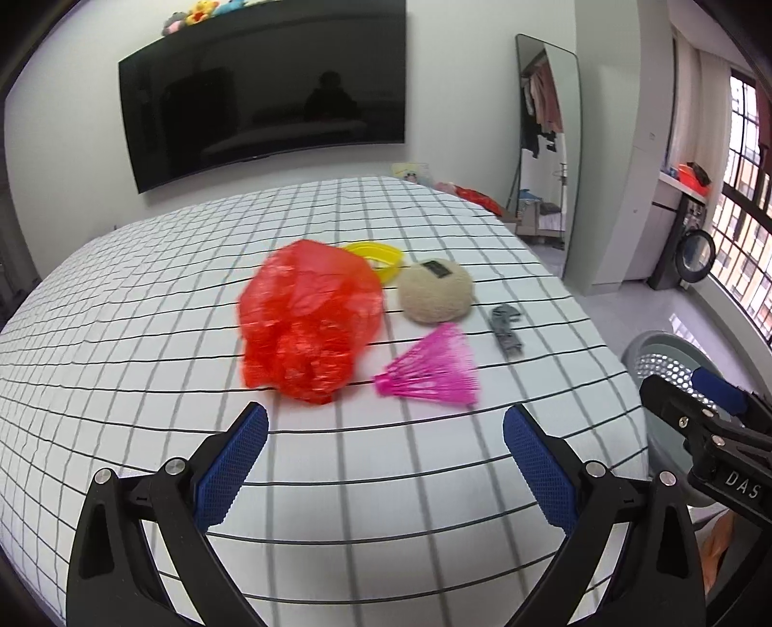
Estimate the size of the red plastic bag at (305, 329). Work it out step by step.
Physical size ~ 10.5 cm
Opposite edges: (289, 396), (326, 245)
Size in the image = sqrt((326 - 289)**2 + (396 - 245)**2) = 155 px
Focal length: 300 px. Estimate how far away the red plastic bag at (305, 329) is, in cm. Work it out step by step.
Depth = focal length * physical size / size in the image = 300 * 10.5 / 155 = 20.3 cm
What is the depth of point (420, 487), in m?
0.16
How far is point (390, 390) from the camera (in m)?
0.21
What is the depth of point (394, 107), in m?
1.08
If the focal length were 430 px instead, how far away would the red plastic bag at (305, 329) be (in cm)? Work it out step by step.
Depth = focal length * physical size / size in the image = 430 * 10.5 / 155 = 29.1 cm
